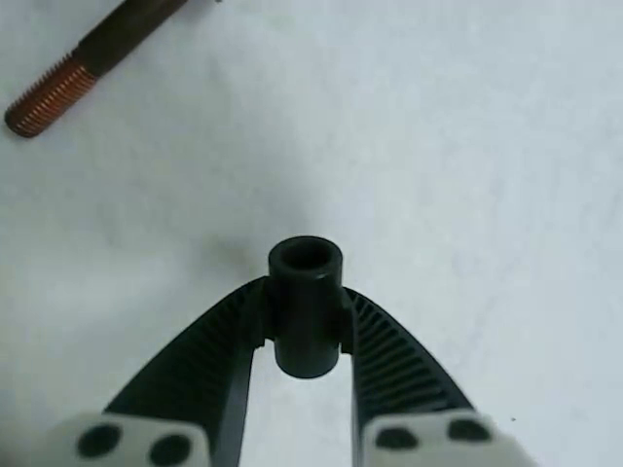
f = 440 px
Query: The sleeve width? A rough figure will do. Reply in plain English.
Result: About 2 cm, judging by the image.
